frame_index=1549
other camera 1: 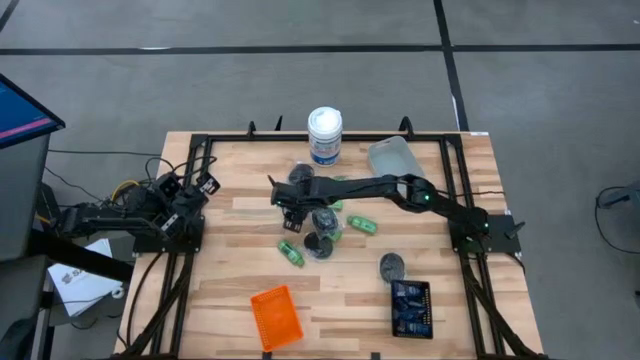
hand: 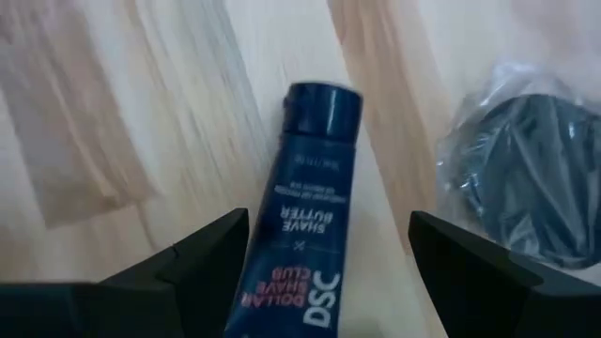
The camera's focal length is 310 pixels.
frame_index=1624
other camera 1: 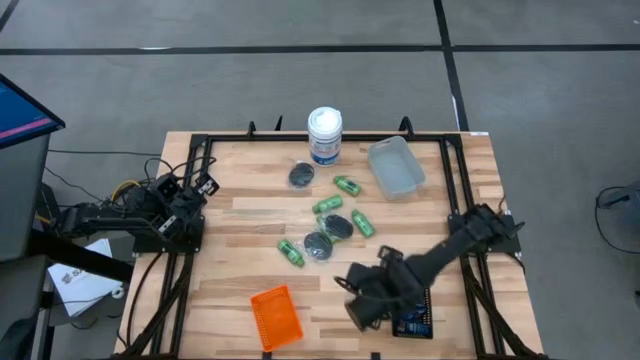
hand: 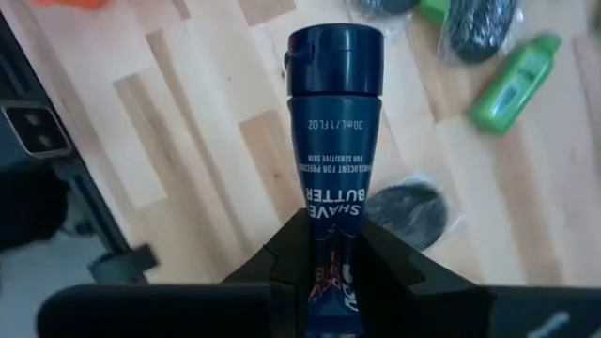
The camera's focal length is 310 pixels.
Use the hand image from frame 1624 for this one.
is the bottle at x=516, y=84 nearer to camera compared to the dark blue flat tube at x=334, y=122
no
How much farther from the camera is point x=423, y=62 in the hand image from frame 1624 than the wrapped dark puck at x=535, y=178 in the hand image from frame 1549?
5.8 inches
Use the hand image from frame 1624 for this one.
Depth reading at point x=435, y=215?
approx. 12.1 inches
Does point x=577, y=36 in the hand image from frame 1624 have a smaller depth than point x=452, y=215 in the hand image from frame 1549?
no
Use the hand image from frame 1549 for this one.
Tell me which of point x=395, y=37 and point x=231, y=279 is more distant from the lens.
point x=395, y=37
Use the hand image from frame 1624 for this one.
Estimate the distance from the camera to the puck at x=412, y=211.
approx. 12.0 inches
